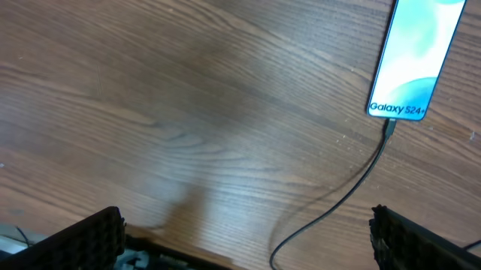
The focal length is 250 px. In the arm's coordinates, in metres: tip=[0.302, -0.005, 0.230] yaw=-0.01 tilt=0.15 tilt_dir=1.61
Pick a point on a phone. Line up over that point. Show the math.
Phone: at (425, 19)
Where the gripper would land: (242, 106)
Error right in the picture ~ 0.206 m
Error up in the picture ~ 0.106 m
Picture right, in the arm's axes = (cos(yaw), sin(yaw)) = (cos(-0.01), sin(-0.01)) = (1.000, -0.010)
Picture up, in the arm's axes = (-sin(yaw), cos(yaw)) = (0.010, 1.000)
Move = error right * picture right + error up * picture up = 0.206 * (1.000, -0.010) + 0.106 * (0.010, 1.000) = (0.207, 0.104) m
Target = tip + move = (0.302, -0.005) + (0.207, 0.104) = (0.509, 0.099) m
Distance to move = sqrt(0.207**2 + 0.104**2) = 0.232 m
Lined up already (within 0.02 m)? 0.232 >= 0.02, so no
